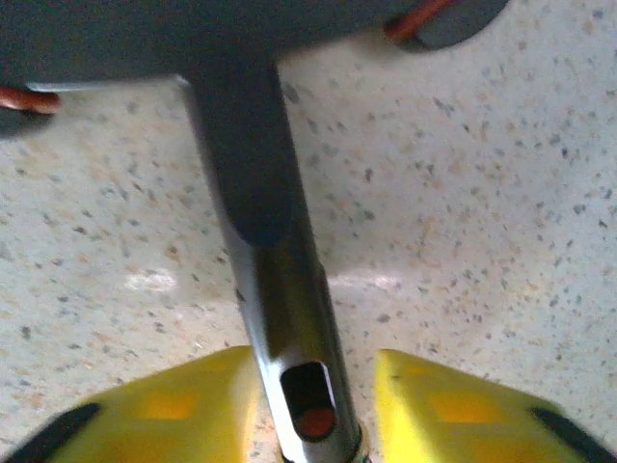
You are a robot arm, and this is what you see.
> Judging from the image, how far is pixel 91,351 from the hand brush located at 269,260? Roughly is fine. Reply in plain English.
Best guess: 7 cm.
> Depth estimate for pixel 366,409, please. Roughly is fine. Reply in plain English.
Estimated at 14 cm.
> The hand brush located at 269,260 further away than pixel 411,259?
No
